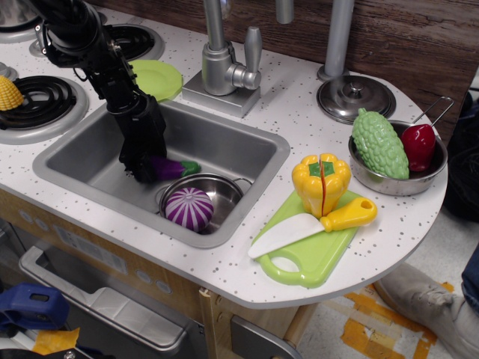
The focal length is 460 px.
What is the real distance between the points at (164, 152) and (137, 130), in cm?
7.5
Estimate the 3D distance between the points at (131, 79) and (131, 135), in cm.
7.0
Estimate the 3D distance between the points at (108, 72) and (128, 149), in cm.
8.9
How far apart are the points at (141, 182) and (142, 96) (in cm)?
11.4
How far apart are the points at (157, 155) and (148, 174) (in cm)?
5.9
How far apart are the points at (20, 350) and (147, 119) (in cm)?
30.4
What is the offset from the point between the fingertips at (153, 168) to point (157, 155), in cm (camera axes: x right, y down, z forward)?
0.3, -1.8, 1.1
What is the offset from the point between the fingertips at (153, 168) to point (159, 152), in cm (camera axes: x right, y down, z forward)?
0.7, -2.2, 0.7
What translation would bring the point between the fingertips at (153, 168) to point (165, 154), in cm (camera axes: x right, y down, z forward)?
1.3, -1.9, 0.8
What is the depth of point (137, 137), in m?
0.543
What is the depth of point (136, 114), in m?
0.517
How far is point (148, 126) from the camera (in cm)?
52.7
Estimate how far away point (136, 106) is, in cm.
51.4
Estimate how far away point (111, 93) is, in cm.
50.5
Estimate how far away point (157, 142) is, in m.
0.593
